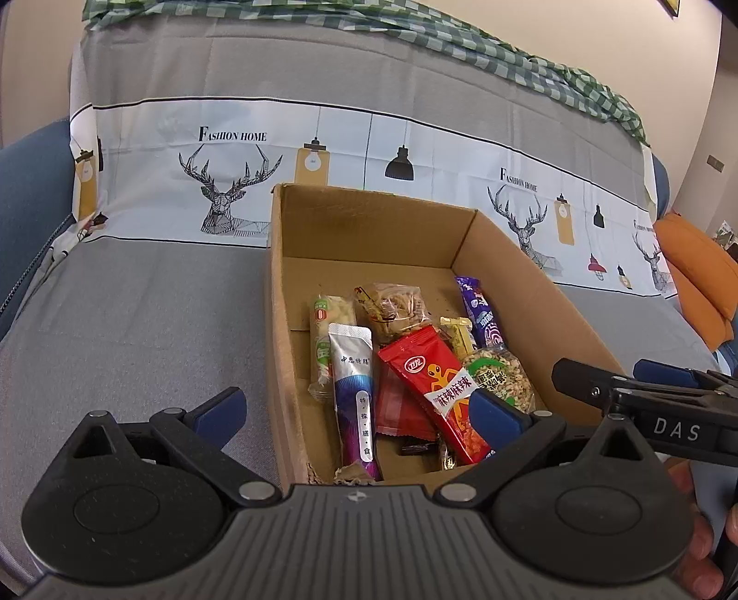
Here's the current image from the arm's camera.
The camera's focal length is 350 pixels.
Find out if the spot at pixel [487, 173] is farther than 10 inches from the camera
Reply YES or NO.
YES
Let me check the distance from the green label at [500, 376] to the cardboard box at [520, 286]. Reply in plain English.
approx 5.2 inches
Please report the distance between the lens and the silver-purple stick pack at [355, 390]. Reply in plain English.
I'd say 10.2 inches.
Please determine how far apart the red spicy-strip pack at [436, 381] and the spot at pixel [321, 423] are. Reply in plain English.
approx 4.0 inches
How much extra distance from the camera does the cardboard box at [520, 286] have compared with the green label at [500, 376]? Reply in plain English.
About 3.0 inches further away.
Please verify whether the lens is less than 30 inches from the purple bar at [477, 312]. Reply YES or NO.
YES
